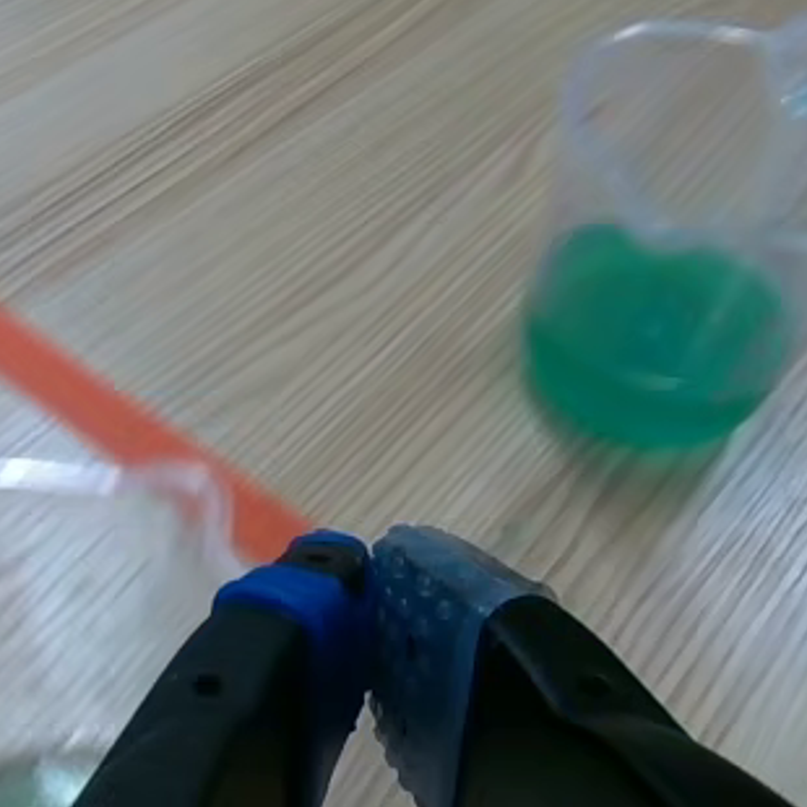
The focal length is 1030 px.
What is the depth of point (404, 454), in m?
0.296
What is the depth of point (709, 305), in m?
0.261
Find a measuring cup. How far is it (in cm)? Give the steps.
Pixel: (740, 183)
Edges: (705, 442), (771, 31)
Apparent size = √((771 - 705)² + (442 - 31)²) = 416 px
Real size ≈ 11.2 cm
Distance = focal length × real size / apparent size = 1030 × 11.2 / 416 = 27.7 cm
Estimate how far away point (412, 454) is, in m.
0.296
